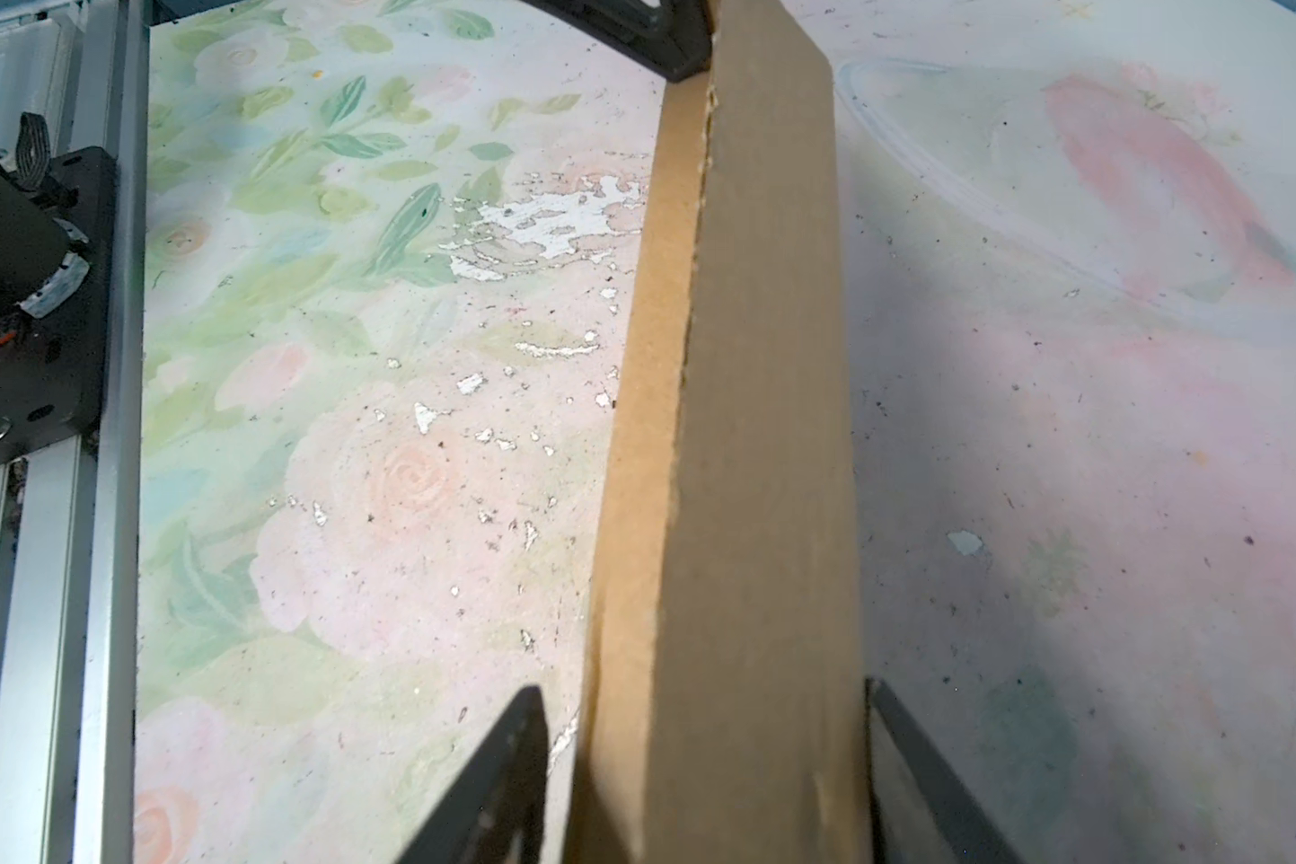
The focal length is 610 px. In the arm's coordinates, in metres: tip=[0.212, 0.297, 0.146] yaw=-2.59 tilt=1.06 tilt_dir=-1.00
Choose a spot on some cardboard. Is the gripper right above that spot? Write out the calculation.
Cardboard: pixel (721, 754)
Going straight down, the gripper lands at: (685, 714)
Error right in the picture ≈ 0.005 m
Error up in the picture ≈ -0.007 m
Picture right, in the arm's axes = (cos(yaw), sin(yaw)) = (cos(-2.59), sin(-2.59)) = (-0.852, -0.524)
Picture up, in the arm's axes = (-sin(yaw), cos(yaw)) = (0.524, -0.852)
Move = error right · picture right + error up · picture up = 0.005 · (-0.852, -0.524) + (-0.007) · (0.524, -0.852) = (-0.008, 0.003) m
Goal = tip + move = (0.212, 0.297) + (-0.008, 0.003) = (0.204, 0.300) m
Distance to move = √((-0.008)² + 0.003²) = 0.009 m
Lined up (within 0.02 m)? 0.009 < 0.02, so yes
